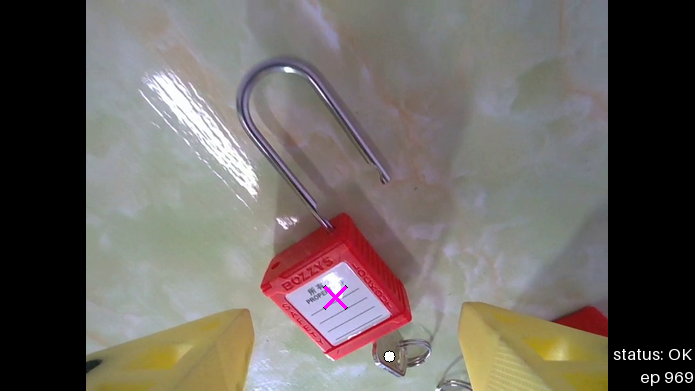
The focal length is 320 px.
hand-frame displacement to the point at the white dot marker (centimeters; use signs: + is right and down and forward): [2, 6, 4]
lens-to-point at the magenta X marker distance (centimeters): 12
